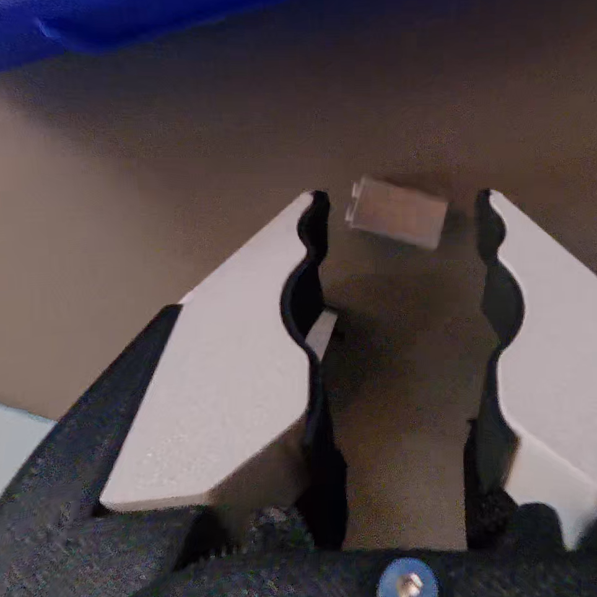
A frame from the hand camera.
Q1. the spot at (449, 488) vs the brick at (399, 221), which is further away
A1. the spot at (449, 488)

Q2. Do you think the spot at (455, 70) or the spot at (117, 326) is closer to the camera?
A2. the spot at (455, 70)

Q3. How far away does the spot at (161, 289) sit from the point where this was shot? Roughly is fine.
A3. 177 millimetres

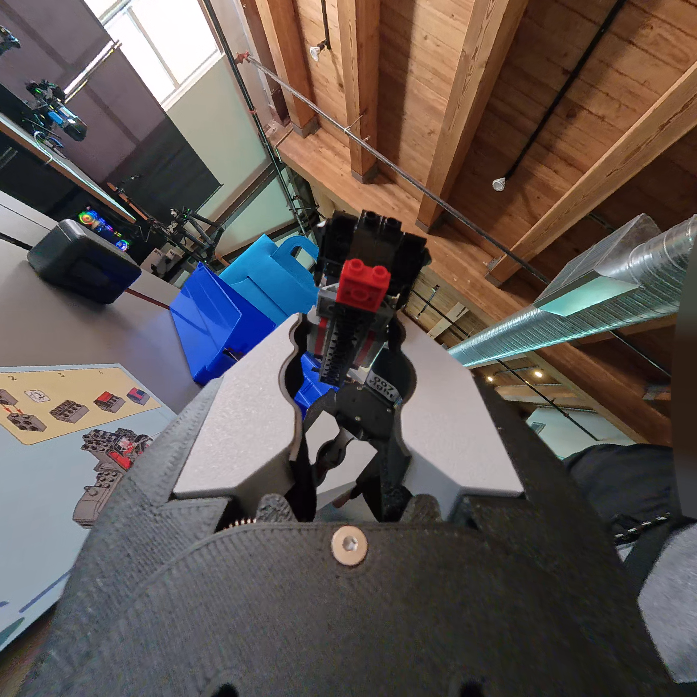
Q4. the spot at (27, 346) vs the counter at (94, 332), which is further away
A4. the counter at (94, 332)

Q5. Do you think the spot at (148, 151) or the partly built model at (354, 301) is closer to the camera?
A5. the partly built model at (354, 301)

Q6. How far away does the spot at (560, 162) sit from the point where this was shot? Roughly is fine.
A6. 2455 millimetres

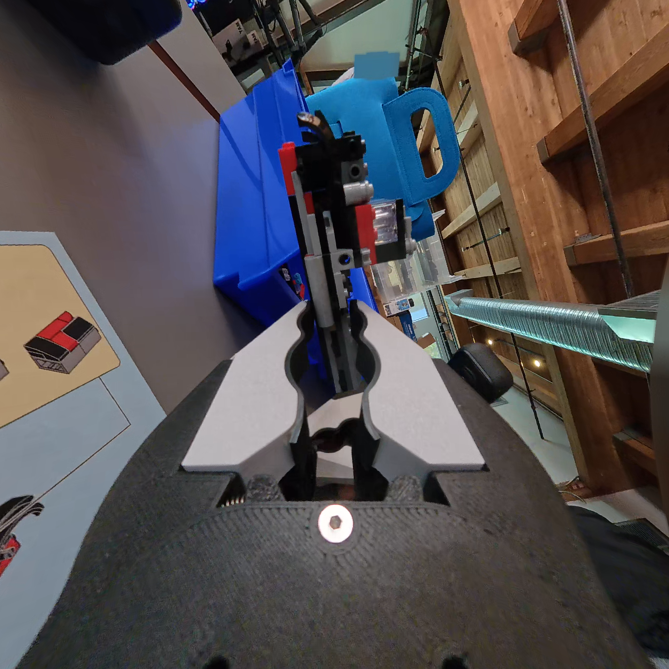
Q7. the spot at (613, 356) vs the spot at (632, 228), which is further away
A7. the spot at (632, 228)

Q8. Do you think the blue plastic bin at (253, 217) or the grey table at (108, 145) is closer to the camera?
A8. the grey table

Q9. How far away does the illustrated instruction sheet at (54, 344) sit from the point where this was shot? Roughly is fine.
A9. 100 millimetres

